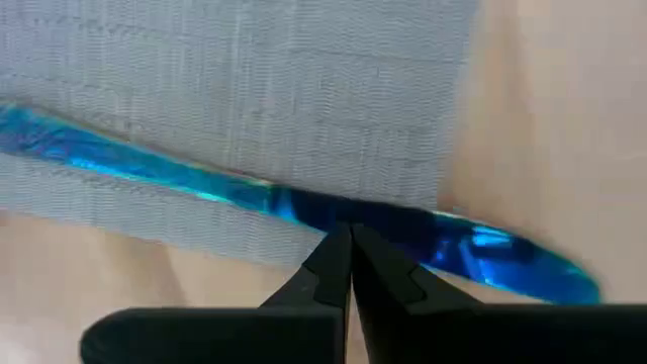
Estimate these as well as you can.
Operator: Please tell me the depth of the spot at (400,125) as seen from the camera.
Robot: 10.8 cm, roughly.
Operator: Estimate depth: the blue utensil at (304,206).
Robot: The camera is 11.6 cm from the blue utensil at (304,206).
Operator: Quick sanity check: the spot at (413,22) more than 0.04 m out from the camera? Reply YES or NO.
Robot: YES
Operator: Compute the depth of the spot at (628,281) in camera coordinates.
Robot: Maybe 10.9 cm.
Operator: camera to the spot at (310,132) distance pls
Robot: About 11.1 cm.
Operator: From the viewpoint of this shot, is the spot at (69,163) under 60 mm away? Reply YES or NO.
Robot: NO
